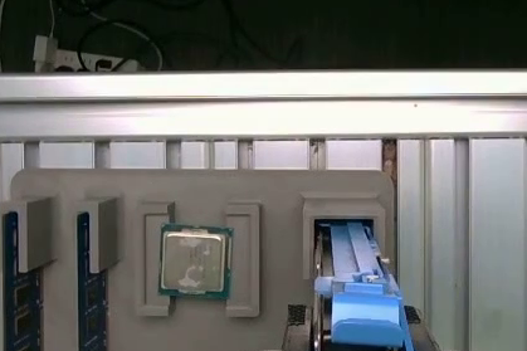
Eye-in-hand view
Is the tray or the disk the nearer one?
Answer: The disk
How far is the memory sticks from where the picture was taken?
Answer: 0.244 m
Judging by the image, how wide do you think the processor chip is?
Answer: 0.036 m
Please give distance of the disk at x=352, y=256 from the tray at x=267, y=191.
Answer: 0.098 m
